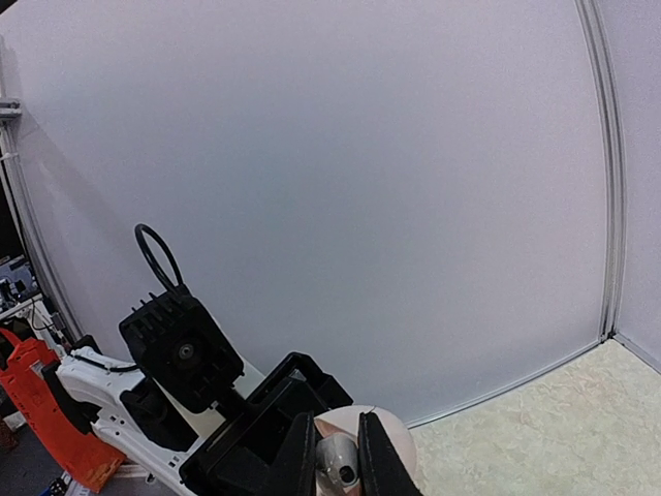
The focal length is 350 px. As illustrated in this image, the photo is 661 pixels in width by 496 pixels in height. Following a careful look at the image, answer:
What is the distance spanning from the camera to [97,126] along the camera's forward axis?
1.386 ft

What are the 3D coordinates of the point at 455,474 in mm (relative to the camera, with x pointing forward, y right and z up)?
(441, 190, -350)

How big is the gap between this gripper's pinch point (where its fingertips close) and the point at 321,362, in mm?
492

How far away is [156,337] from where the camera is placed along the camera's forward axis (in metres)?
0.12

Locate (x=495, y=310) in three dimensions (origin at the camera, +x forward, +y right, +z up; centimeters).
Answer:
(57.1, 28.8, -11.2)

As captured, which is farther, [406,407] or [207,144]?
[406,407]

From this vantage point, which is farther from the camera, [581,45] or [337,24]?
[581,45]

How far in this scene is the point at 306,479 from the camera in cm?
6.5

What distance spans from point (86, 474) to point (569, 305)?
3.414ft

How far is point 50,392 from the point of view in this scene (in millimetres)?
479

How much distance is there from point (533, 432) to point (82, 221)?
80.4 cm

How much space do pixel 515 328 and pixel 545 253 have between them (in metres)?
0.15

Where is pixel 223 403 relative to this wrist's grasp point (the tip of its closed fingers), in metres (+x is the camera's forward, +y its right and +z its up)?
(0.068, -0.056, -0.027)

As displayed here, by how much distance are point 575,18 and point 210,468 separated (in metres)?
0.77

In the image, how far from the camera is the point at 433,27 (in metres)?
0.43

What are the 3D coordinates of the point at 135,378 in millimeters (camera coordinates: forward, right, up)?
(290, -190, -128)

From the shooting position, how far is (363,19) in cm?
41.9

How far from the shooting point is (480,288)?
0.56 meters

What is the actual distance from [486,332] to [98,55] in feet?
2.59

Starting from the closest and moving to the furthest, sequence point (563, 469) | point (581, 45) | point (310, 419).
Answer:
1. point (310, 419)
2. point (563, 469)
3. point (581, 45)

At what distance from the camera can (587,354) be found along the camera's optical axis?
564mm

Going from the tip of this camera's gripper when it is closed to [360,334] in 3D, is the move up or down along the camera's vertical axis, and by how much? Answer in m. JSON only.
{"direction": "down", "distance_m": 0.088}

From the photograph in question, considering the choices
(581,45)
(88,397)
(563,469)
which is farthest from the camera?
(581,45)

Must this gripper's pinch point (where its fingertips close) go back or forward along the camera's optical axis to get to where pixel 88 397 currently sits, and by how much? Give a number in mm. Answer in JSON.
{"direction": "forward", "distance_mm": 226}

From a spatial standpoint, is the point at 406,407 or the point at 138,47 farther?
the point at 406,407

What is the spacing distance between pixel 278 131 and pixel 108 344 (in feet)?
1.53

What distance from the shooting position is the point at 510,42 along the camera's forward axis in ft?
1.45
